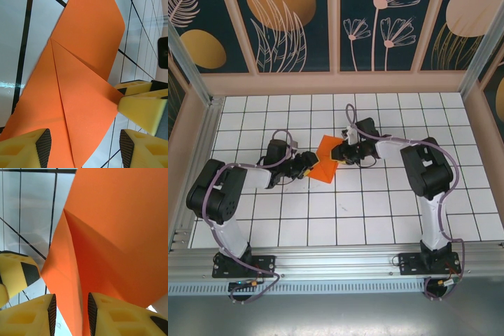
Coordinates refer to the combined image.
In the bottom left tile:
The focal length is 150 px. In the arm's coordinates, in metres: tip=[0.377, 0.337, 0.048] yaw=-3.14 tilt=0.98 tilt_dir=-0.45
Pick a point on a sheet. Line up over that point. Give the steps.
Sheet: pixel (131, 228)
Spot straight below the gripper: (108, 288)
Gap right in the image ~ 0.018 m
Gap up in the image ~ 0.044 m
Image right, in the arm's axes = (cos(yaw), sin(yaw)) = (cos(-3.14), sin(-3.14)) = (-1.000, -0.002)
Image up, in the arm's axes = (-sin(yaw), cos(yaw)) = (0.002, -1.000)
Move = gap right * image right + gap up * image up = 0.018 * (-1.000, -0.002) + 0.044 * (0.002, -1.000) = (-0.018, -0.044) m
New position = tip + move = (0.377, 0.337) + (-0.018, -0.044) = (0.359, 0.293) m
Distance to move = sqrt((-0.018)**2 + (-0.044)**2) = 0.048 m
Lined up before the move (within 0.02 m)? 0.048 >= 0.02, so no
